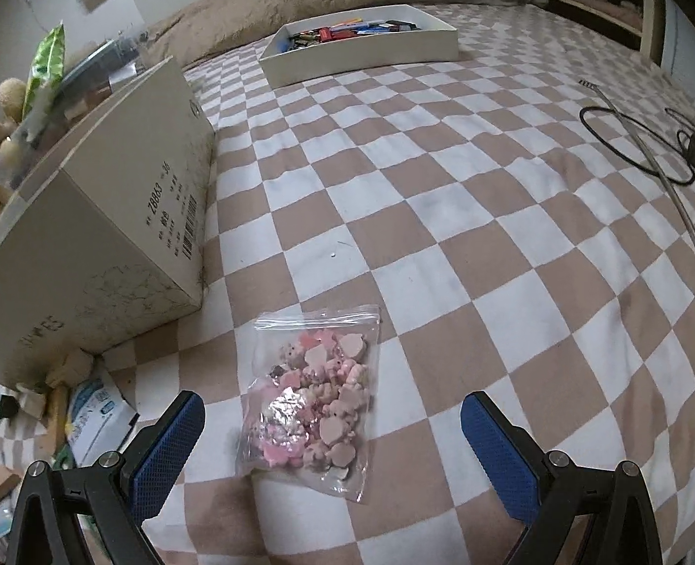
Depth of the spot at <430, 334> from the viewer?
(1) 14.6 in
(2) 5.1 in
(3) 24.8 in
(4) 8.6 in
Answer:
2
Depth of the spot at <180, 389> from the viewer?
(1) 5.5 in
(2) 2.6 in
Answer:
1
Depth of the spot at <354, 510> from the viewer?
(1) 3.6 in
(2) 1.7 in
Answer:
1
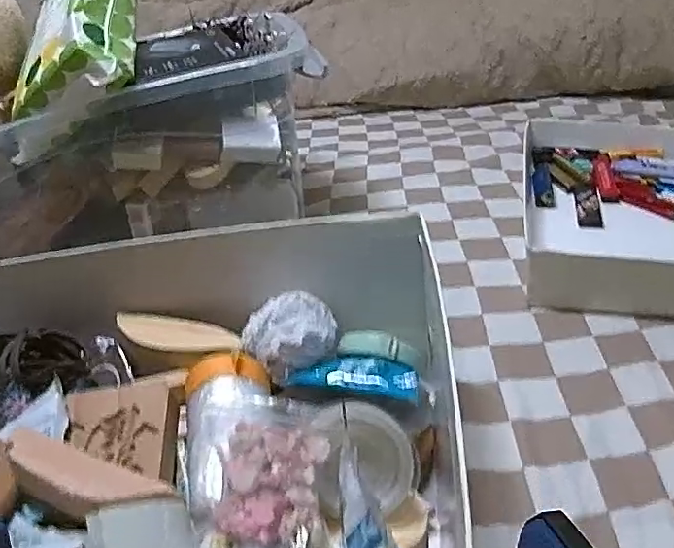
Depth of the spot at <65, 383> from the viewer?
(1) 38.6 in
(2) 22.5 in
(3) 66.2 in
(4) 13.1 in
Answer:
4
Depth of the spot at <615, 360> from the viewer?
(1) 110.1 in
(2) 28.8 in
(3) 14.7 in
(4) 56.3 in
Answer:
3
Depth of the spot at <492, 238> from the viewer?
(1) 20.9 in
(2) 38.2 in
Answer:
1
